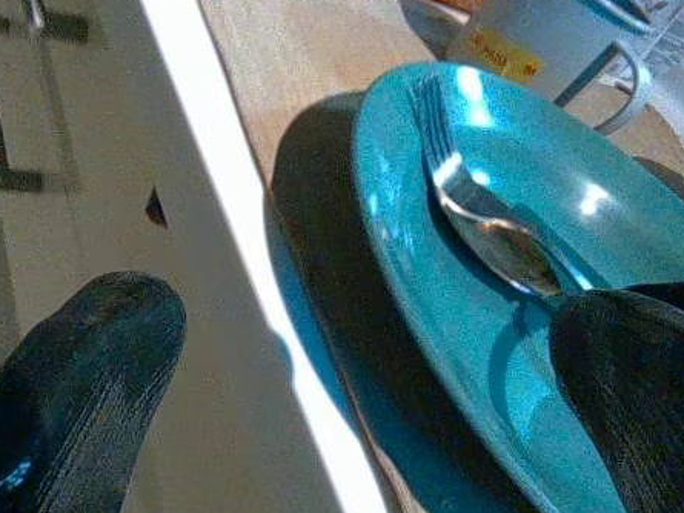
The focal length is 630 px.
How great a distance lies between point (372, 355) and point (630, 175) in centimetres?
19.2

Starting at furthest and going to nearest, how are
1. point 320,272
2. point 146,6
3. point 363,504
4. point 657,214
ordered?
point 657,214 > point 146,6 > point 320,272 > point 363,504

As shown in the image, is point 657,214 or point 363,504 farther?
point 657,214

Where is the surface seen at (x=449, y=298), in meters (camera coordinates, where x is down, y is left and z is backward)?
(0.015, -0.037, -0.216)

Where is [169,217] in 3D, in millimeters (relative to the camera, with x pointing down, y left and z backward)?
(-14, 61, -217)

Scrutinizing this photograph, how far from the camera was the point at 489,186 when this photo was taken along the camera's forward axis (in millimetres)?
272

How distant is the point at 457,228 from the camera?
23.5 centimetres

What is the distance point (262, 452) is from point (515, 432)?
77 mm

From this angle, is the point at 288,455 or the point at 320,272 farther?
the point at 320,272

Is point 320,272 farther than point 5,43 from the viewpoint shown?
No

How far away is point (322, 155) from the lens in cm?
23.4

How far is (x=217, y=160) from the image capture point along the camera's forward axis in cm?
20.5

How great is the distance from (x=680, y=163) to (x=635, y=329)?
46.6 cm

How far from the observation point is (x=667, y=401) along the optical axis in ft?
0.248

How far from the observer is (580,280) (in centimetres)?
26.9

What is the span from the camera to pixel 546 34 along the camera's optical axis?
314 millimetres

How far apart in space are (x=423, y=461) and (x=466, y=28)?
265 millimetres

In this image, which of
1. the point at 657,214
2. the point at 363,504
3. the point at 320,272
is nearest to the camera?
the point at 363,504

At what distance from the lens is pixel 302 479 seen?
16.0 cm

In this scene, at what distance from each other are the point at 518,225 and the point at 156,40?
0.158 meters

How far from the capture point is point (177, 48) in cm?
23.4

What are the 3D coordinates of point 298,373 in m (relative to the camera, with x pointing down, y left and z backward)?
(0.032, 0.012, -0.167)

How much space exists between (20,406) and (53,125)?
362 millimetres
